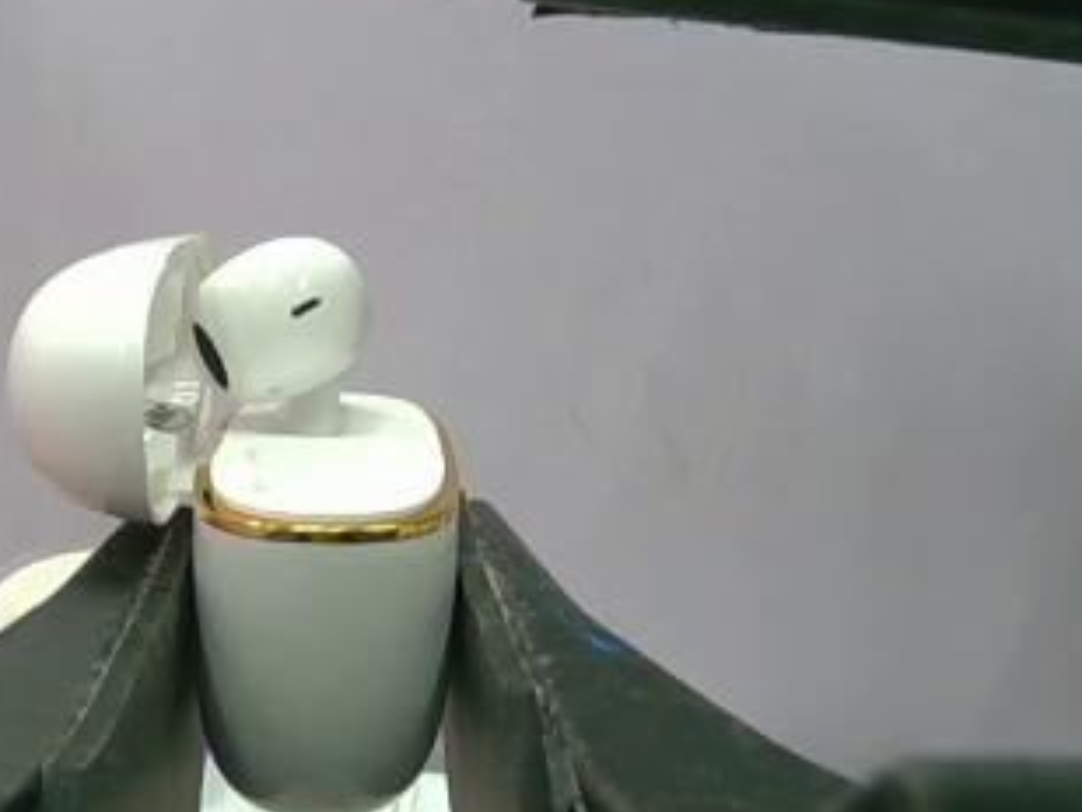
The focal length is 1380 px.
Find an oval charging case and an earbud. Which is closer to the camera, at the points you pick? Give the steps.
Oval charging case: pixel (323, 544), depth ≈ 10.7 cm
Earbud: pixel (285, 306), depth ≈ 12.8 cm
Comparison: 10.7 < 12.8
Answer: oval charging case
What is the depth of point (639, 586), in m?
0.729
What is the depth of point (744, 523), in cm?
70.6
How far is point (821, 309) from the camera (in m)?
0.667
